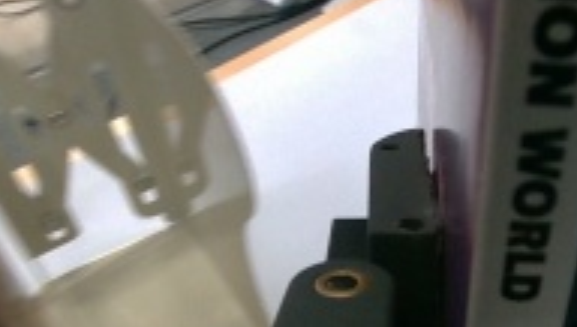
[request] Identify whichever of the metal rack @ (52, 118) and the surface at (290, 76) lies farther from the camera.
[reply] The surface at (290, 76).
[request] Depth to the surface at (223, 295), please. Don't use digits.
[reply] Thirty-five centimetres.
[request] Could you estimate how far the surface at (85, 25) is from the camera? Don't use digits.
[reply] Thirty-one centimetres.
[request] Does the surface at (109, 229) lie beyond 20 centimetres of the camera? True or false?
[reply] True.
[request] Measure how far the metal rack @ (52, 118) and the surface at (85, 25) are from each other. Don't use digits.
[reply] Five centimetres.
